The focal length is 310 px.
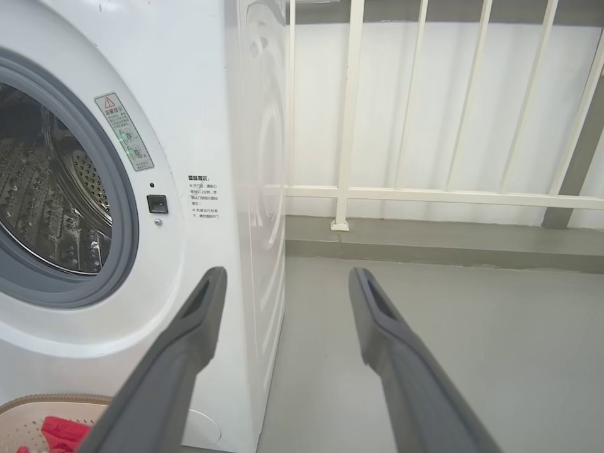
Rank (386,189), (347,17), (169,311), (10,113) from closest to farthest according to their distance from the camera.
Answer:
1. (169,311)
2. (10,113)
3. (347,17)
4. (386,189)

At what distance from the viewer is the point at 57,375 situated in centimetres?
46.7

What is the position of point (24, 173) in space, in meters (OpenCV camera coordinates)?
(-0.624, -0.122, 0.645)

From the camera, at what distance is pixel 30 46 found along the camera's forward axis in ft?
1.01

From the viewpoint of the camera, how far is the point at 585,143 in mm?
1284

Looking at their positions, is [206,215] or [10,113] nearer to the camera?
[206,215]

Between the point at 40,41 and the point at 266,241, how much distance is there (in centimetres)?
37.2

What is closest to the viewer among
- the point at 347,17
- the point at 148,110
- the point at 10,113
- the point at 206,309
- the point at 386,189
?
the point at 206,309

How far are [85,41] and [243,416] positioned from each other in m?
0.53

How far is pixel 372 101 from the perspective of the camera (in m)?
1.28

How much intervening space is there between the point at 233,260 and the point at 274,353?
0.45 m

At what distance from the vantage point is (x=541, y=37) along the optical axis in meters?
1.08

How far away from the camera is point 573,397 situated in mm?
696

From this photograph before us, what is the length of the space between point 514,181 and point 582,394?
921 millimetres

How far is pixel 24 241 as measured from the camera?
0.52 m

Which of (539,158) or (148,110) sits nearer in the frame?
(148,110)

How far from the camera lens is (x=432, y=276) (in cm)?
119.0

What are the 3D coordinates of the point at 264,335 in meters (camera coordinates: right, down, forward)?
(-0.070, 0.202, 0.554)

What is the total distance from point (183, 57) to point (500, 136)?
4.422 ft

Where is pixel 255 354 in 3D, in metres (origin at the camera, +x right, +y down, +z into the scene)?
(-0.075, 0.206, 0.477)

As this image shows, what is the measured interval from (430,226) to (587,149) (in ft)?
2.15

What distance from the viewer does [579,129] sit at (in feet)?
4.03
